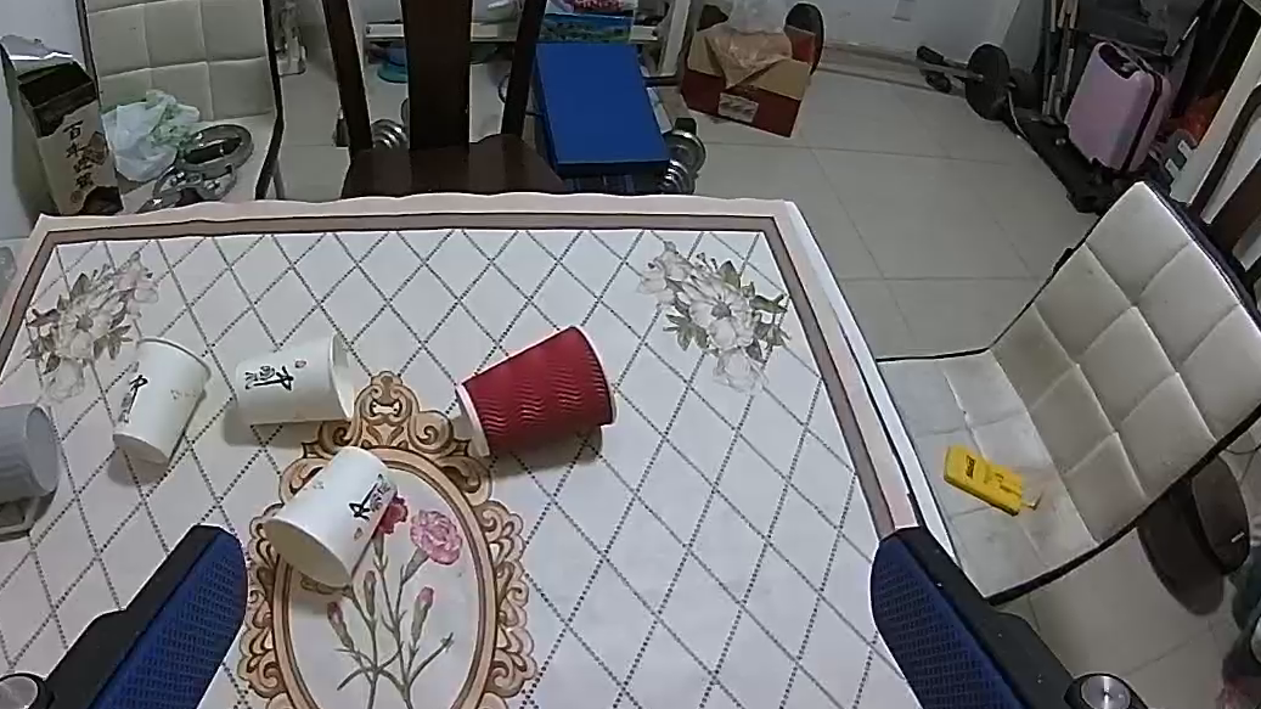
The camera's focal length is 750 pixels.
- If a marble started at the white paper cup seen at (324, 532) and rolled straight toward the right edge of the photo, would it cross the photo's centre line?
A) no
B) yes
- B
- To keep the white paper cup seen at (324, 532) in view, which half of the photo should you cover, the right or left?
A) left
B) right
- B
